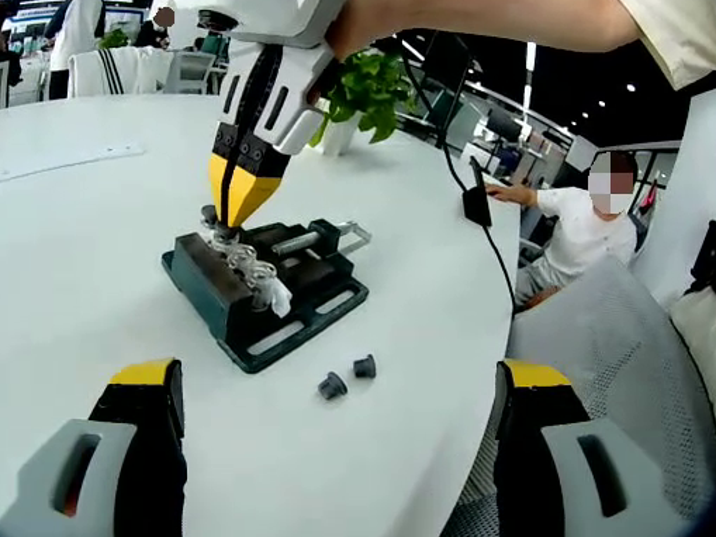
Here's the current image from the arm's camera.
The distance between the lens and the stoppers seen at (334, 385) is 19 cm.
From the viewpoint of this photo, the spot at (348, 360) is 23 cm away.
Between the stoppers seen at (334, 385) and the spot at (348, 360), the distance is 4 cm.
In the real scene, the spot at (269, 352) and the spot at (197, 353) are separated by 5 cm, point to point.
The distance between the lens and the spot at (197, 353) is 18 cm.
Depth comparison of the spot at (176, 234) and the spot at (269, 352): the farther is the spot at (176, 234).
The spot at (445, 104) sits 153 cm from the camera.
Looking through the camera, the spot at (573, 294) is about 29 cm away.
